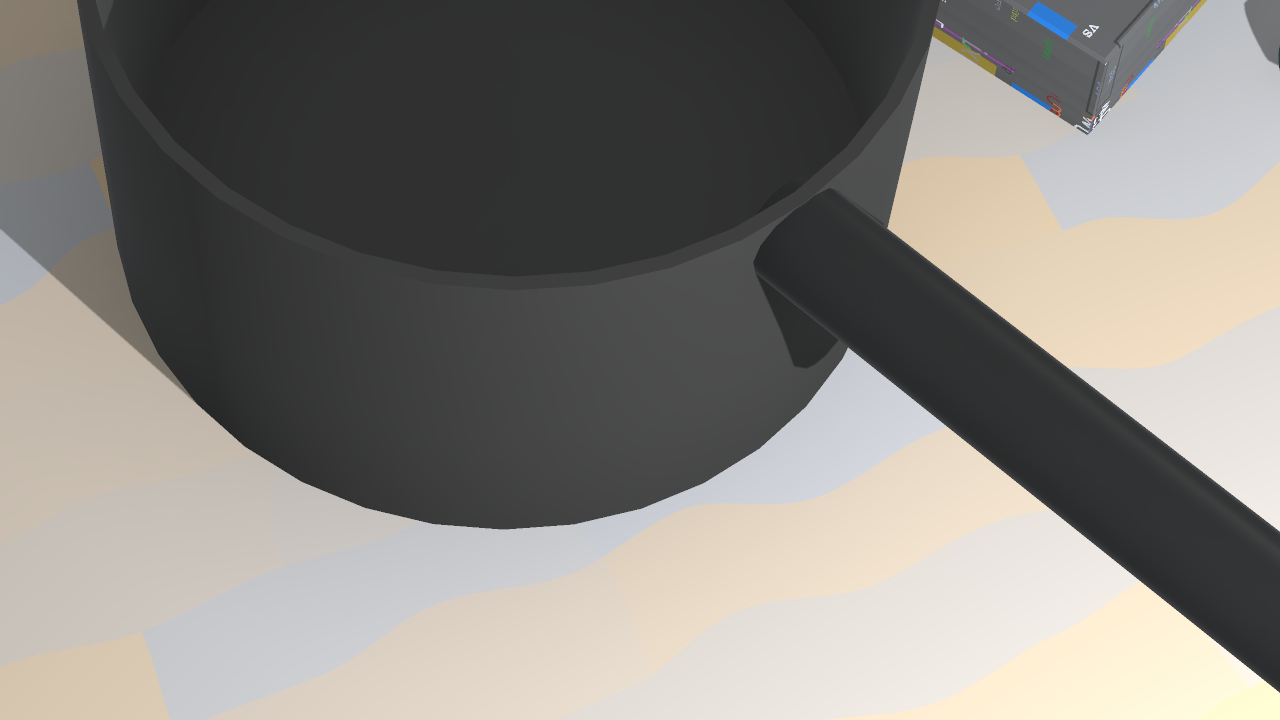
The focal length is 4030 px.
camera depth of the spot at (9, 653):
801 mm
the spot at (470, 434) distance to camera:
787 mm
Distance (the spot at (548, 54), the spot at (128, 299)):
108 mm
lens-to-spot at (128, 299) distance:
846 mm
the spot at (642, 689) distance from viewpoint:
804 mm
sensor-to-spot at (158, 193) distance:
770 mm
